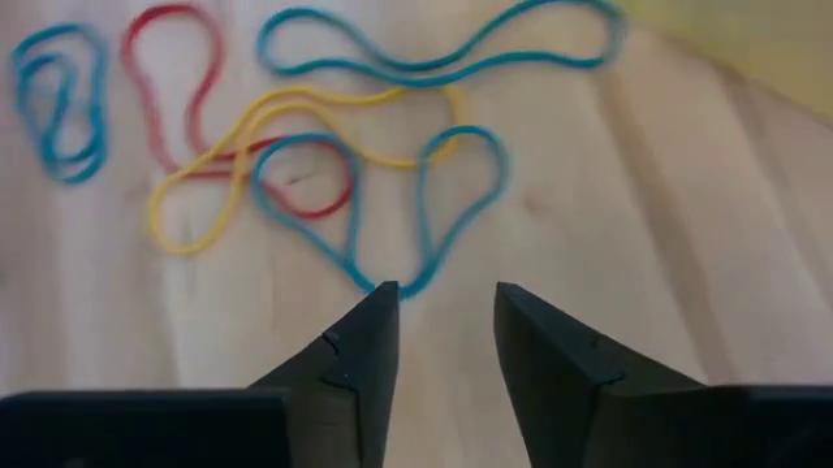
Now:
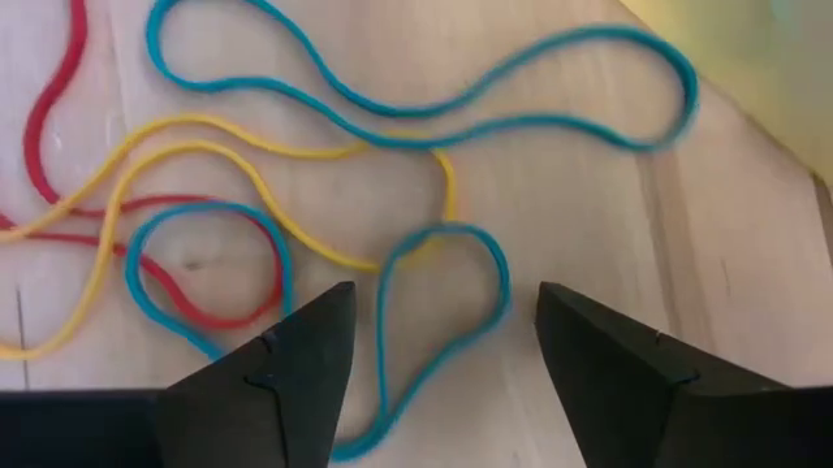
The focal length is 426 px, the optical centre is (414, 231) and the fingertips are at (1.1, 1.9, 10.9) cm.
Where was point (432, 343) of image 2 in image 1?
[457, 211]
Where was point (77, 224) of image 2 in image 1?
[218, 164]
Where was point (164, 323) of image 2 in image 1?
[277, 219]
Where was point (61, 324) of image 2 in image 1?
[211, 228]
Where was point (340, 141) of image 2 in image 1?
[383, 89]
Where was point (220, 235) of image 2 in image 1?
[310, 160]
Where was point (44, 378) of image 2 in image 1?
[202, 265]
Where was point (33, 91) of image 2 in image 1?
[190, 91]
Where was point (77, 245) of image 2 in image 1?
[218, 178]
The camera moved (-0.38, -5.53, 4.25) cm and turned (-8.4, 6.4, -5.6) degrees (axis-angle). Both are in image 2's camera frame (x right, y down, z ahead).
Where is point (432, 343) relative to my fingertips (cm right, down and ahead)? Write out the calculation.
In image 1: (457, 211)
Lens distortion: small
Corrected for the turn = (457, 211) rotated by (8.4, -6.4, 5.6) degrees = (414, 150)
Shift in y = 150 - 343 = -193 px
Pixels from centre = 150 - 231 = -81 px
Depth = (focal length × move down - pixels from centre × move ahead) / shift = (426 × (-5.53) - (-81) × 4.25) / (-193) = (-2355.78 - (-344.25)) / (-193) = -2011.53 / (-193) = 10.4 cm
Right of the camera = (x - centre x) × depth / focal length = (432 - 414) × 10.4 / 426 = 0.4 cm
Down from the camera = (y - centre y) × depth / focal length = (343 - 231) × 10.4 / 426 = 2.7 cm
Offset = (right, down, depth) - fingertips = (0.4, 2.7, 10.4) - (1.1, 1.9, 10.9) = (-0.7, 0.8, -0.5) cm
Between the fingers? yes
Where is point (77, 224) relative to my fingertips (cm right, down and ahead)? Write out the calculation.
In image 1: (218, 164)
Lens distortion: small
Corrected for the turn = (218, 164) rotated by (8.4, -6.4, 5.6) degrees = (159, 68)
Shift in y = 68 - 224 = -156 px
Pixels from centre = 68 - 231 = -163 px
Depth = (focal length × move down - pixels from centre × move ahead) / shift = (426 × (-5.53) - (-163) × 4.25) / (-156) = (-2355.78 - (-692.75)) / (-156) = -1663.03 / (-156) = 10.7 cm
Right of the camera = (x - centre x) × depth / focal length = (77 - 414) × 10.7 / 426 = -8.5 cm
Down from the camera = (y - centre y) × depth / focal length = (224 - 231) × 10.7 / 426 = -0.2 cm
Offset = (right, down, depth) - fingertips = (-8.5, -0.2, 10.7) - (1.1, 1.9, 10.9) = (-9.6, -2.1, -0.2) cm
Between the fingers? no
